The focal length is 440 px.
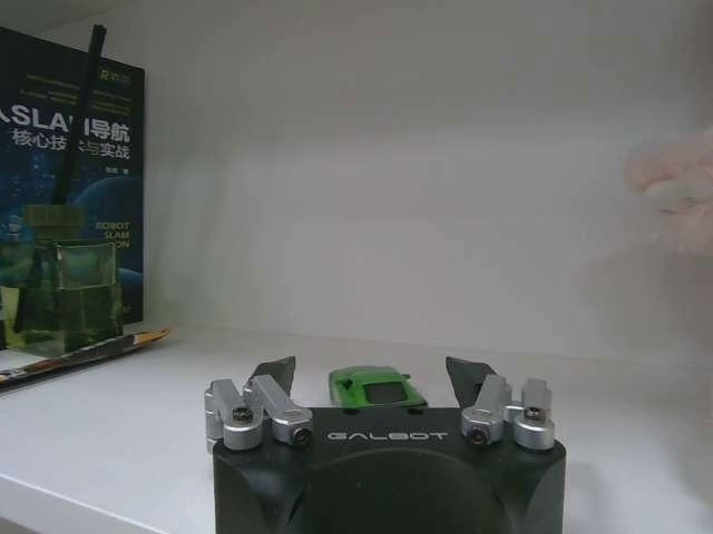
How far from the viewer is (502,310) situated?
1.015ft

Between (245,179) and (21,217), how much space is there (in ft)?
0.606

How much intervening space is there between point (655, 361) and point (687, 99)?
6.26 inches

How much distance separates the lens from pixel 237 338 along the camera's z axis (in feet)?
1.236

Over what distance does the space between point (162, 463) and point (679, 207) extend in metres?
0.238

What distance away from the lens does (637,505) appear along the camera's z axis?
0.470 ft

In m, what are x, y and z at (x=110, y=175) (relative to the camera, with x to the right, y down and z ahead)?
(-0.230, -0.092, 0.413)

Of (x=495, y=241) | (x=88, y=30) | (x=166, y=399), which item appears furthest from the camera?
(x=88, y=30)

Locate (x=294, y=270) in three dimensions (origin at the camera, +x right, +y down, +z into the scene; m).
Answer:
(-0.050, 0.000, 0.378)

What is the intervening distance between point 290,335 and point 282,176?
0.451 ft

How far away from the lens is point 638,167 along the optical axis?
0.641ft

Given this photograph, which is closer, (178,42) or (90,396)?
(90,396)

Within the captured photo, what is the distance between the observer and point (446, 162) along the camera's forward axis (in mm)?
316

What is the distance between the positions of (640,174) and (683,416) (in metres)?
0.115

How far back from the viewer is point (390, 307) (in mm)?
345

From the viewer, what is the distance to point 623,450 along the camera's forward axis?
0.176 meters

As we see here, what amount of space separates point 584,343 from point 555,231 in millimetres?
77

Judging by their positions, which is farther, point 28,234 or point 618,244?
point 28,234

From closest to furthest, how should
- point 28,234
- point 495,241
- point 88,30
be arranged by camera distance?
1. point 495,241
2. point 28,234
3. point 88,30

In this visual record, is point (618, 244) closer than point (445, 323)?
Yes

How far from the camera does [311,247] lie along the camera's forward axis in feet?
1.210

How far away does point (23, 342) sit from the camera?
13.60 inches

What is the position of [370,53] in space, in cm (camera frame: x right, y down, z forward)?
(1.4, -16.6, 33.1)
